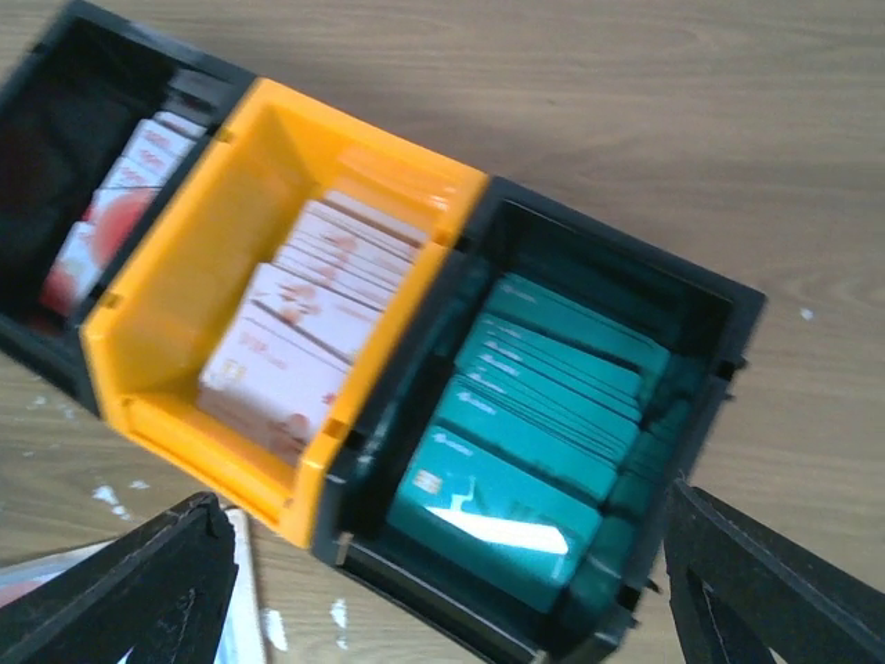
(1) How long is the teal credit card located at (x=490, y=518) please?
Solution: 3.5 inches.
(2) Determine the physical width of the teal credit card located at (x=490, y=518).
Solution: 2.0 inches.
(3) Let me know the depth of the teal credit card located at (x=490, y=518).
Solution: 9.9 inches.
